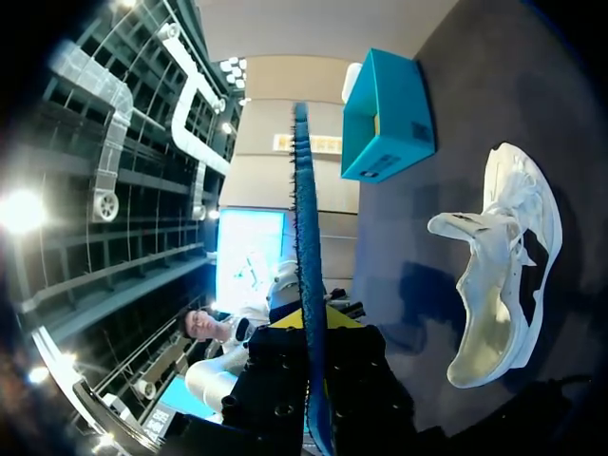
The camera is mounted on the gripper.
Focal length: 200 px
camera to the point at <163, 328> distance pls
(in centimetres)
Roughly 370.0 cm from the viewpoint.
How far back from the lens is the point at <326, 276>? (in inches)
Close to 83.0 in.
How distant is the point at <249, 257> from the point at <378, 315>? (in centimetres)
Close to 146.9 cm.
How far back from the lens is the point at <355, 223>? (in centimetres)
Its depth is about 205.4 cm.
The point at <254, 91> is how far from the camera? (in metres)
The depth is 1.948 m.
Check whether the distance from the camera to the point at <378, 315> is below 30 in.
Yes
